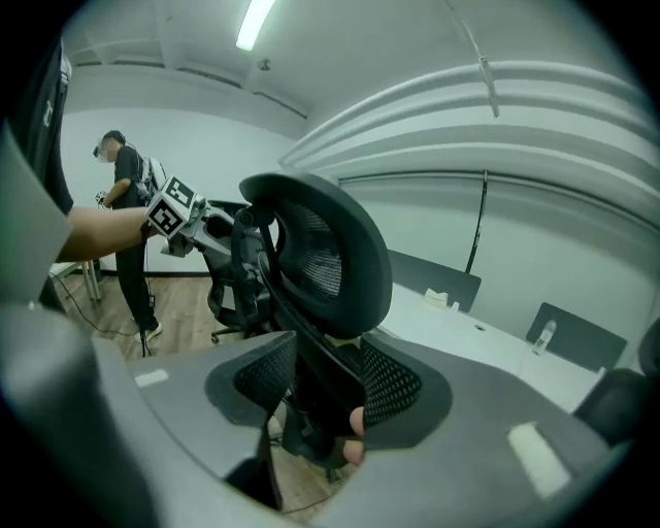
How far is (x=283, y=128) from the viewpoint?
2.014m

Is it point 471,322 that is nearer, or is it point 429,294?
point 471,322

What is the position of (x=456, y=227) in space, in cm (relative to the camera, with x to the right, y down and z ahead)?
(96.2, -24.8, 99.6)

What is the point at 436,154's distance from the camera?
3.039 ft

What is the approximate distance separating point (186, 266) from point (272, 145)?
7.363ft

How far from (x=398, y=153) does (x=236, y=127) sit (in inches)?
86.04

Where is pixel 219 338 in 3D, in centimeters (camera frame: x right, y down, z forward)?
(-97.1, 68.9, 110.1)

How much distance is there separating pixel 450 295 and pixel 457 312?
116 mm

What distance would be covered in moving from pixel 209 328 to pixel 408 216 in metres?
2.110

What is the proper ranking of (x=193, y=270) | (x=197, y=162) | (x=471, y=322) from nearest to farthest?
1. (x=471, y=322)
2. (x=197, y=162)
3. (x=193, y=270)

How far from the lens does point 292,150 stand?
5.587ft

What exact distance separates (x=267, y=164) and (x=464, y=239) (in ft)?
8.447

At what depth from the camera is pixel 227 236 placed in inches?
12.43

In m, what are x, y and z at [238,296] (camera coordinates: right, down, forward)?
(-0.558, 0.223, 0.854)

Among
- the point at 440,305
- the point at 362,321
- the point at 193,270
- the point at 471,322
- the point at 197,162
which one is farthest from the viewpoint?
the point at 193,270

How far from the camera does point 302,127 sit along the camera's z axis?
7.233 feet

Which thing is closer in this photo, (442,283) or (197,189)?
(442,283)

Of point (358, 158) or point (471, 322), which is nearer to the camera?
point (471, 322)

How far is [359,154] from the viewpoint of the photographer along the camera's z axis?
4.859ft

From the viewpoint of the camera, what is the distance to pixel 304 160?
2061 mm

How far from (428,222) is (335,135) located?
3.927ft

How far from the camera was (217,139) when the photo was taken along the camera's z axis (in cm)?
150.8

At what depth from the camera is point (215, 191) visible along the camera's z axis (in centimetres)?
169.6
